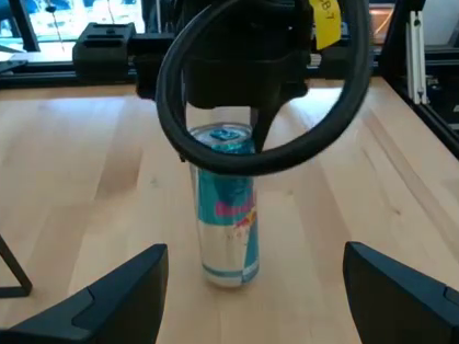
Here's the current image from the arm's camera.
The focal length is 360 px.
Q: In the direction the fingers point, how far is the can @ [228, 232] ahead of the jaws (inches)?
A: around 6.2in
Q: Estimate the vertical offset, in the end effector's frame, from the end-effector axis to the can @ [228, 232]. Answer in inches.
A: down by 2.6in
